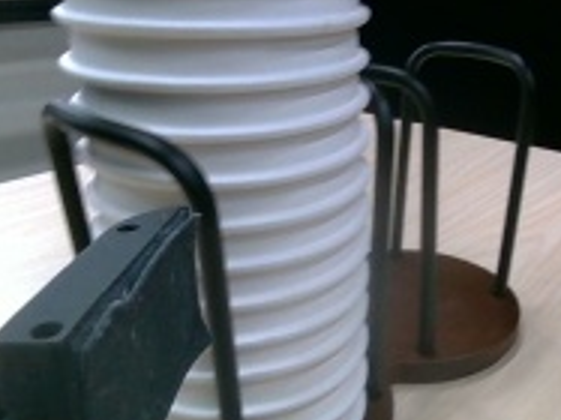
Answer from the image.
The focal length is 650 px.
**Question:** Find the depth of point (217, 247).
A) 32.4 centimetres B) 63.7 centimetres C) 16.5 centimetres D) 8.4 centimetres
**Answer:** C

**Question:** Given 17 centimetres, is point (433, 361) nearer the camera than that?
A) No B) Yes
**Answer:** A

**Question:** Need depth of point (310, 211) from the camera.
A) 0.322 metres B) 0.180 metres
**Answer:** B

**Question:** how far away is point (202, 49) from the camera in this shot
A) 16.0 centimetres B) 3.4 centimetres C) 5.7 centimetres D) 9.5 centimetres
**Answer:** A

